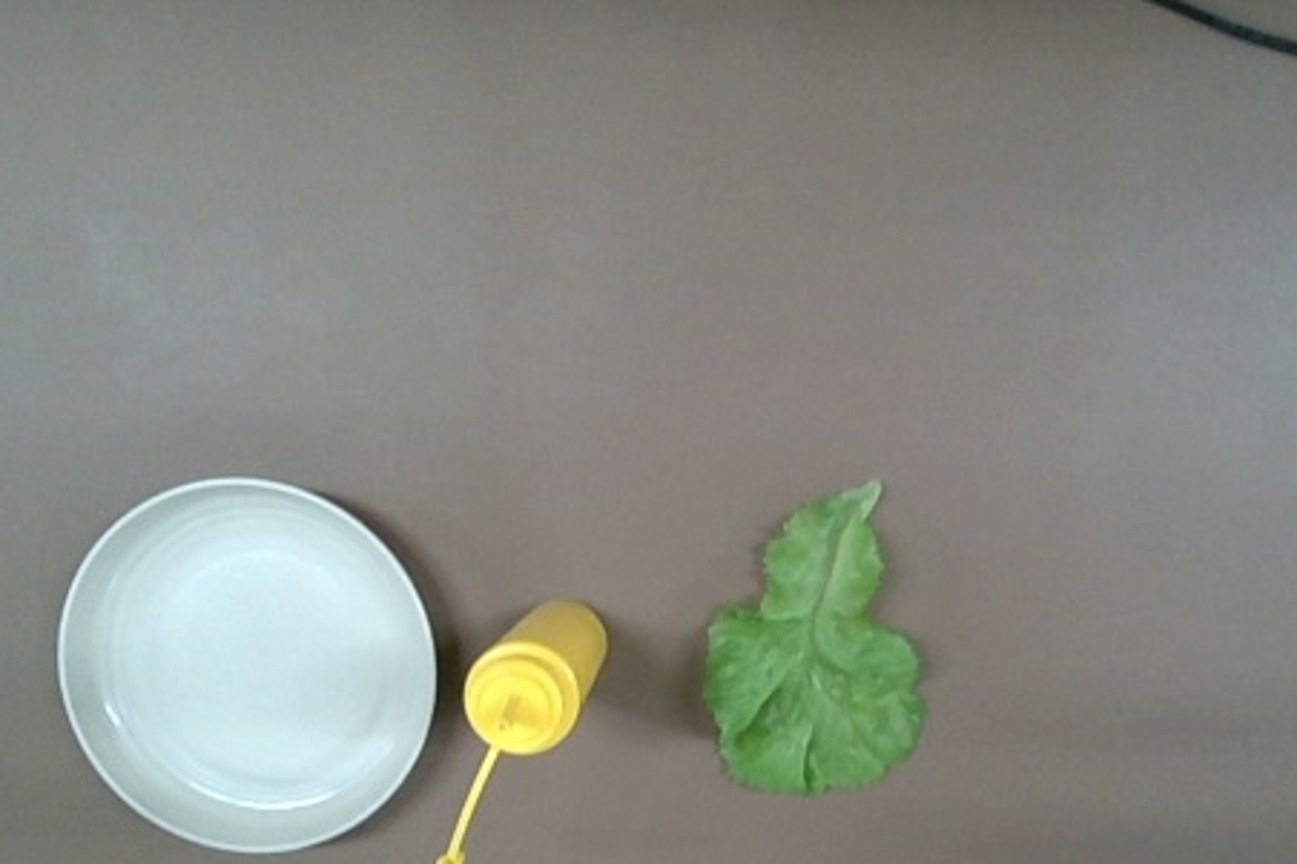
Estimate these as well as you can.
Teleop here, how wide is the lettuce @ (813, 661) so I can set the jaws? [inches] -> 3.9 in, roughly.
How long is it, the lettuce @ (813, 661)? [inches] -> 5.6 in end to end.
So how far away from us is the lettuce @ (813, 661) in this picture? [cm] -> 57.9 cm.
